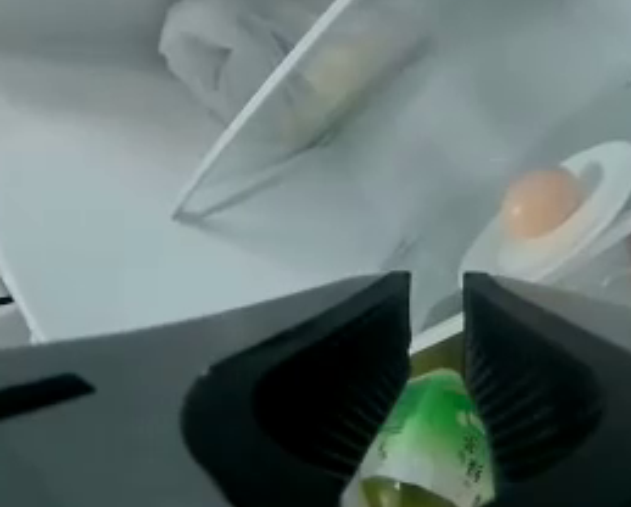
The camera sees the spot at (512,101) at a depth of 373 millimetres.
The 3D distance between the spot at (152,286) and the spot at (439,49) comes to 393 millimetres.
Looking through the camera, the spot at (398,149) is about 484 millimetres away.
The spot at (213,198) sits 384 millimetres from the camera.
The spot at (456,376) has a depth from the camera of 342 millimetres.
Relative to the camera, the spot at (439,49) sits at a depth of 382 millimetres.
